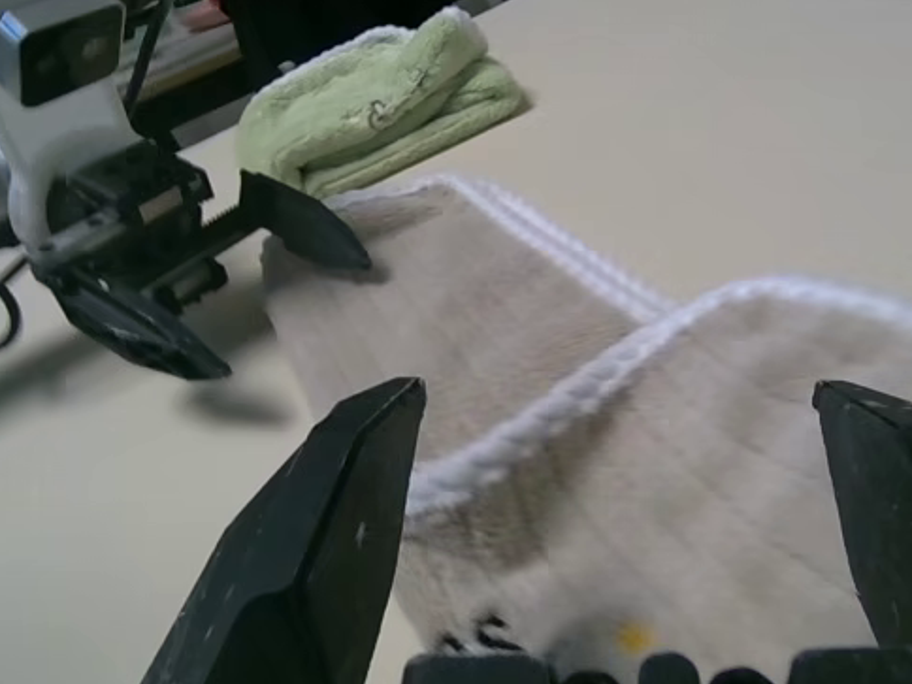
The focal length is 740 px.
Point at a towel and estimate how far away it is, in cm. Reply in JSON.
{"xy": [394, 95], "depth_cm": 44.4}
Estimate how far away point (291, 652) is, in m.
0.079
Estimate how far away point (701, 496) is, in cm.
19.1
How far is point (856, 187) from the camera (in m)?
0.291
